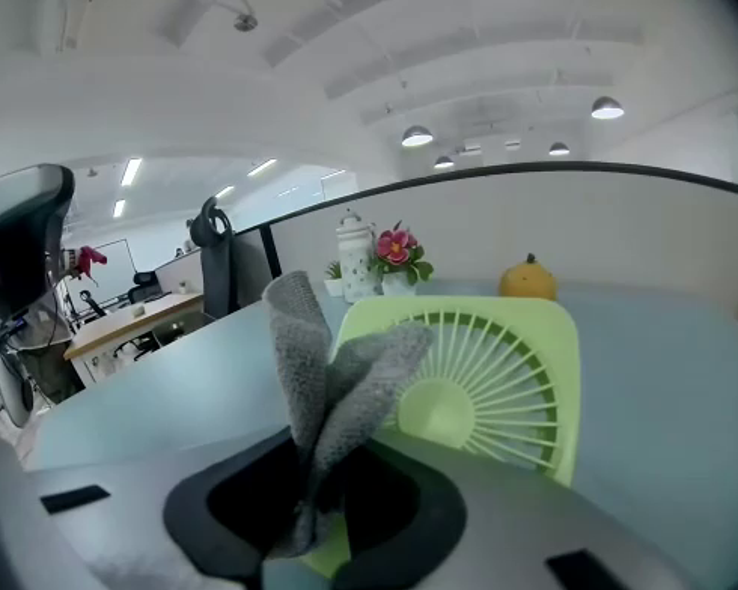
How far is the spot at pixel <139, 298> from where the picture was taken? Report lengths in m. No need to be exact. Tell me briefly.
Seen from the camera, the spot at pixel <139, 298> lies at a depth of 1.5 m.
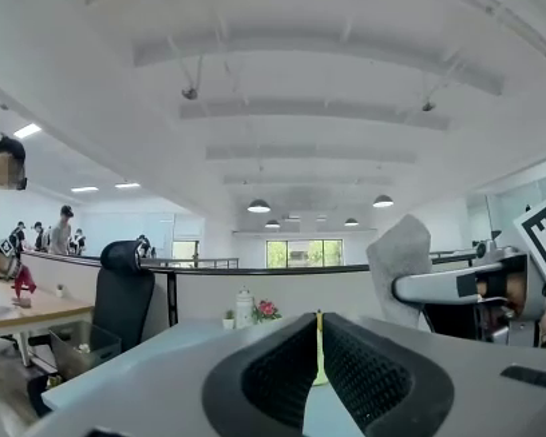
How far is the spot at pixel <288, 134> from where the picture was taken? Report lengths in m. No need to be exact. Tell me briefly.
Seen from the camera, the spot at pixel <288, 134> lies at a depth of 4.2 m.
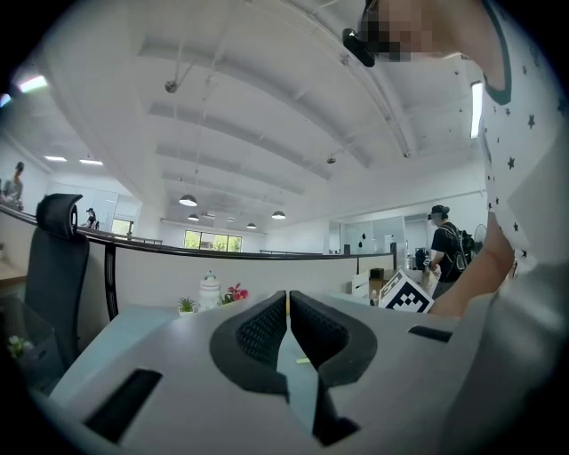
How far is the spot at pixel <253, 144> from where the picture was taken? Report lengths in m. No need to be exact. Tell me briefly.
Seen from the camera, the spot at pixel <253, 144> lies at a depth of 2.9 m.
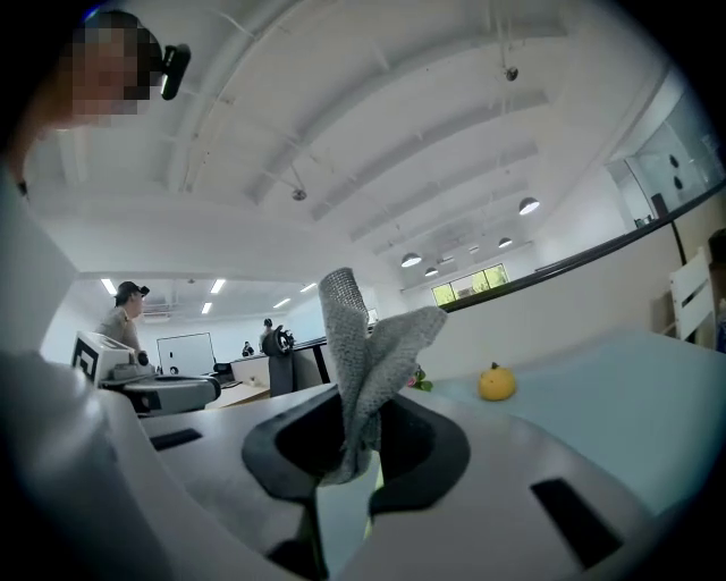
How far is the spot at pixel <294, 203> from where the picture was taken? Report lengths in m. No need to be exact. Tell me briefly.
Seen from the camera, the spot at pixel <294, 203> lies at a depth of 2.9 m.
